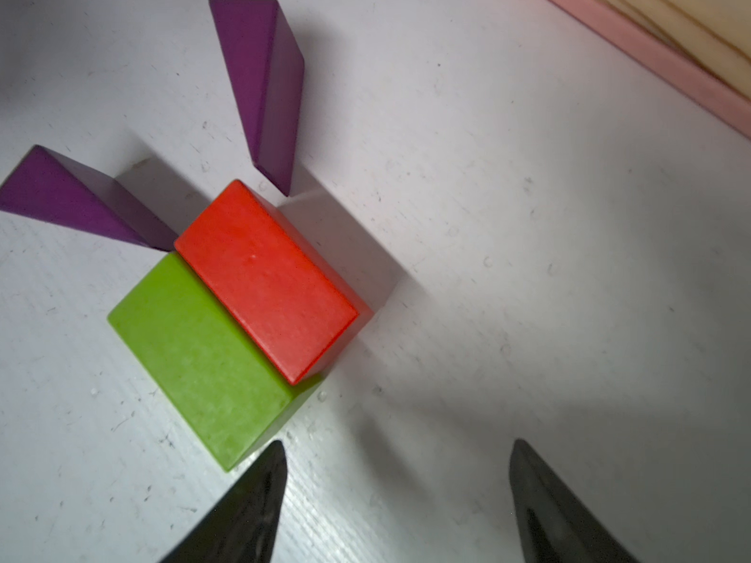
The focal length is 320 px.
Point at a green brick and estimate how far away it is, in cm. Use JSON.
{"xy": [234, 399], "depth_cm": 9.6}
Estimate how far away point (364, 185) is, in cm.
13.3
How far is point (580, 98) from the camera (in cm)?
13.2
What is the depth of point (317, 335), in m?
0.098
